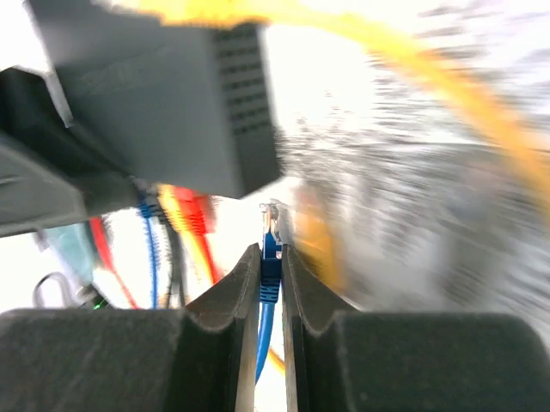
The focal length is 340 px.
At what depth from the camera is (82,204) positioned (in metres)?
0.15

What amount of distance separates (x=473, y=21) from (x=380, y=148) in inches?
1.56

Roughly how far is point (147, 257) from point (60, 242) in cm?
22.8

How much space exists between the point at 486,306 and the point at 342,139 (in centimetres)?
6.9

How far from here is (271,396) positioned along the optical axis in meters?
0.23

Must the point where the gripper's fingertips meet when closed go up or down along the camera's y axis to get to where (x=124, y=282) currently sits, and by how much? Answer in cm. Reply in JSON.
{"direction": "down", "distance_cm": 6.1}

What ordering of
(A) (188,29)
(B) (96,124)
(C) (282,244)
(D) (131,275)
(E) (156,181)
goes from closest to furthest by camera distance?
1. (A) (188,29)
2. (C) (282,244)
3. (E) (156,181)
4. (B) (96,124)
5. (D) (131,275)

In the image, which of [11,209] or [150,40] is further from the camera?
[11,209]

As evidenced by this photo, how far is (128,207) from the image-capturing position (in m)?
0.18

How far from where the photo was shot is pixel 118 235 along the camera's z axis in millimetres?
318

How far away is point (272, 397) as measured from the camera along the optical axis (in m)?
0.23

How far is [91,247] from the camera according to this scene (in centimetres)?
33.2

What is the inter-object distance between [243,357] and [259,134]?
0.261 ft

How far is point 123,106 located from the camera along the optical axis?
0.16 meters

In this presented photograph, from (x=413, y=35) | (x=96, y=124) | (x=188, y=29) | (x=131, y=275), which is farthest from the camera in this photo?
(x=131, y=275)

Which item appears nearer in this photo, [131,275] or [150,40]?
[150,40]

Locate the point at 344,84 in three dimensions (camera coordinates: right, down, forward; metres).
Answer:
(0.022, -0.039, 0.105)

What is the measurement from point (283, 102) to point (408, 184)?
2.12 inches

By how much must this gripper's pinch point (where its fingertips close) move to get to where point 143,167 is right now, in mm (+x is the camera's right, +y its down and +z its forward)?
(-65, -40, 21)

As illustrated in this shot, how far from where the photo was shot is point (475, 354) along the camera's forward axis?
0.102ft

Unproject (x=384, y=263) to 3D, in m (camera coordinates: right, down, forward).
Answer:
(0.039, 0.019, 0.121)

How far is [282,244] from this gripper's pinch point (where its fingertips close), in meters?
0.007

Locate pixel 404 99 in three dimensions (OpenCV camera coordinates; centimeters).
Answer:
(3.6, -3.1, 9.5)

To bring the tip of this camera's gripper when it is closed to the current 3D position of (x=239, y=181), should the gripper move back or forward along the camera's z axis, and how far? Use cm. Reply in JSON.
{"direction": "back", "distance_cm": 2.5}

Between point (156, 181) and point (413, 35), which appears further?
point (156, 181)

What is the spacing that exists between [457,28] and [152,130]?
0.12 m

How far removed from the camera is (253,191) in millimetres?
129
